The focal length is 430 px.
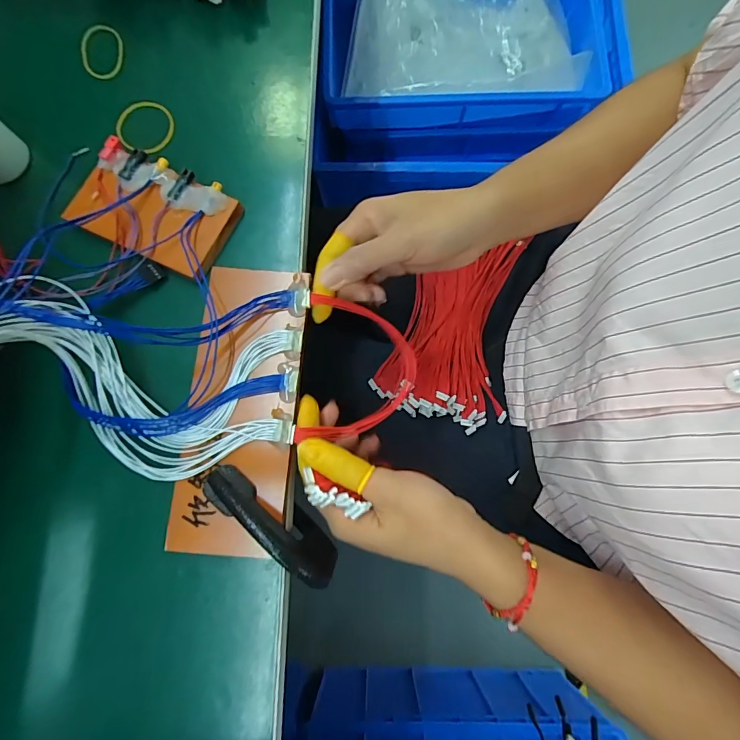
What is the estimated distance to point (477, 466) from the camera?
1.319 ft

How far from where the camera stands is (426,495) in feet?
0.878

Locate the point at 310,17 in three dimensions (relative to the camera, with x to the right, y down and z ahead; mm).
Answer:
(-54, -318, 387)

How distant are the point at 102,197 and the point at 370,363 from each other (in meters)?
0.267

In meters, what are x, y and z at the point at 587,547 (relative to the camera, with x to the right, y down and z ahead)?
(0.183, 0.150, 0.361)

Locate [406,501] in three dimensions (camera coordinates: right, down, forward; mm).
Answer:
(22, 80, 261)

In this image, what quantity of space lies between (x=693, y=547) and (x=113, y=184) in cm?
44.4

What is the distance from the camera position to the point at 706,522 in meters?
0.203

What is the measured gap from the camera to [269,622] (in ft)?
0.898

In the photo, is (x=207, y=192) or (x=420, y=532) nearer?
(x=420, y=532)

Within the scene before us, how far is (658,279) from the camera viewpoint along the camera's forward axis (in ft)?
0.766

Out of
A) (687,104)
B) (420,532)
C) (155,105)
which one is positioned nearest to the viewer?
(420,532)

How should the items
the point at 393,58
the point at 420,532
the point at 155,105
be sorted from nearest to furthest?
the point at 420,532 < the point at 155,105 < the point at 393,58

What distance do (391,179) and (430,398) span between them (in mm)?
441

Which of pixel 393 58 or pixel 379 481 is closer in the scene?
pixel 379 481

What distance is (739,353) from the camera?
0.675 feet

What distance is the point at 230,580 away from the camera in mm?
279

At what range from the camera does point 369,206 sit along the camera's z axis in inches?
12.38

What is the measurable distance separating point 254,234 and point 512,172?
0.204m

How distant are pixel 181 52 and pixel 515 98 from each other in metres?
0.483

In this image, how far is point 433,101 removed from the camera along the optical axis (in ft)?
2.110

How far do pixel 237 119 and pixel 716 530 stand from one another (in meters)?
0.429

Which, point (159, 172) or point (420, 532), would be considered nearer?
point (420, 532)
